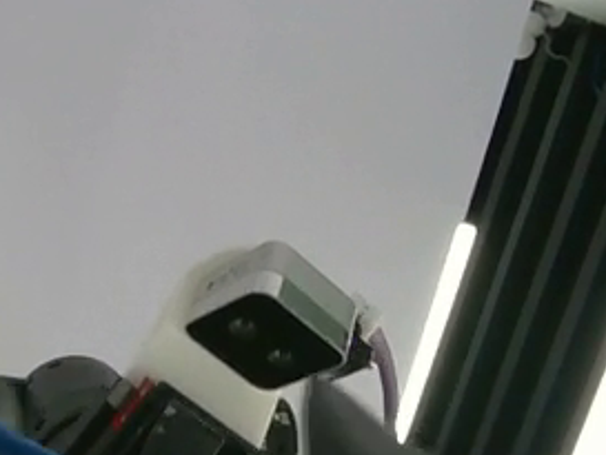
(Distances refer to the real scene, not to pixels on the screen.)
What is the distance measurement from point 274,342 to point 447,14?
0.673 m

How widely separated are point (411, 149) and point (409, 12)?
0.132 m

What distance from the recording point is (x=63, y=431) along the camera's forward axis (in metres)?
0.302

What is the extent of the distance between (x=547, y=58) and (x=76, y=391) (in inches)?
85.98

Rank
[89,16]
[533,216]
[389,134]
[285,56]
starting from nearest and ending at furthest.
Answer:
[89,16], [285,56], [389,134], [533,216]

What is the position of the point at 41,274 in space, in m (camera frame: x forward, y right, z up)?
(0.775, -0.241, -0.042)

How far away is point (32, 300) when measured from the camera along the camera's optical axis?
0.776 meters

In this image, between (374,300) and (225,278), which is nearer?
(225,278)

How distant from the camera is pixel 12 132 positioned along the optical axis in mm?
742

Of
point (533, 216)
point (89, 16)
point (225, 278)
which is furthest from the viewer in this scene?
point (533, 216)

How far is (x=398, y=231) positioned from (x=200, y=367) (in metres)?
0.648

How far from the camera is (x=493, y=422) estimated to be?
8.149 ft

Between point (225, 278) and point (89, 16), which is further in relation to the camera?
point (89, 16)

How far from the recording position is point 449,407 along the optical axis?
2569mm

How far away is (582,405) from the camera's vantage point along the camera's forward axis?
2.298 metres

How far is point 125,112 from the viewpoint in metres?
0.780

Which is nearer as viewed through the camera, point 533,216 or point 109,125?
point 109,125

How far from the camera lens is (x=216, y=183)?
2.718 feet

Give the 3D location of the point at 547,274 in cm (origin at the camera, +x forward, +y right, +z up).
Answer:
(233.8, 61.1, -12.4)

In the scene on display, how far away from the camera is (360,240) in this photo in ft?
2.962

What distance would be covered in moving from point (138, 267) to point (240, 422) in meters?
0.541

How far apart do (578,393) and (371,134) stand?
1.632m

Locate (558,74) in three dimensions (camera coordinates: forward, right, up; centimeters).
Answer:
(233.1, 62.5, 37.7)
